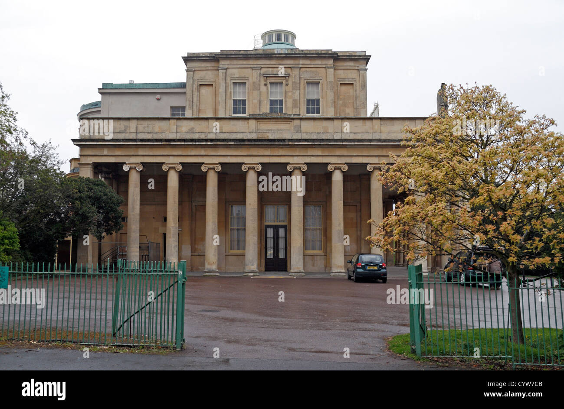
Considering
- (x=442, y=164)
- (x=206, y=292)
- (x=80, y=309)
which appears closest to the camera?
(x=442, y=164)

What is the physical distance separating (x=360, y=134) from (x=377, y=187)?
353 cm

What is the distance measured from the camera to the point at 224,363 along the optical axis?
8.13m

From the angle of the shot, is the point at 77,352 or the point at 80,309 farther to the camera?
the point at 80,309

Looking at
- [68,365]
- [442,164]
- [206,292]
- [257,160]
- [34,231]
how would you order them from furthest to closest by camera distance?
1. [257,160]
2. [34,231]
3. [206,292]
4. [442,164]
5. [68,365]

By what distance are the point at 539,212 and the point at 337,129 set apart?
70.1 ft

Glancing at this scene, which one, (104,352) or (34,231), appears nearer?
(104,352)

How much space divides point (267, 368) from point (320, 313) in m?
6.48

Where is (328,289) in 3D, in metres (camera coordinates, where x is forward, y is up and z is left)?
(21.42, -3.89, -2.12)

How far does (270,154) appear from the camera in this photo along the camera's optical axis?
2953 cm

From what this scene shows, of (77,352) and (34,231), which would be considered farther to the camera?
(34,231)

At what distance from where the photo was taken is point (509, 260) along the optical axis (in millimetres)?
8836

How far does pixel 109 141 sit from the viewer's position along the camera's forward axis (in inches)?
1149

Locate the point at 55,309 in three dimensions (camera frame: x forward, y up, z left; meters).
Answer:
(13.67, -3.08, 6.64)

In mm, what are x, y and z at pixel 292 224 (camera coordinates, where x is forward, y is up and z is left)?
(29328, -1241, -668)

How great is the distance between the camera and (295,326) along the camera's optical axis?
39.8ft

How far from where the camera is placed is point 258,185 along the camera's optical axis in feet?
107

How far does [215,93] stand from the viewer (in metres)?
36.0

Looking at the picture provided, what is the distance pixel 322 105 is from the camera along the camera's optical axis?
35219 millimetres

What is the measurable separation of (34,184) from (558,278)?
76.5 feet

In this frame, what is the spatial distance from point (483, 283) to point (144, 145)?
25.0 metres

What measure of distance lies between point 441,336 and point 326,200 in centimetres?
2378

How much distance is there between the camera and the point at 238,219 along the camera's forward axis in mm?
33812
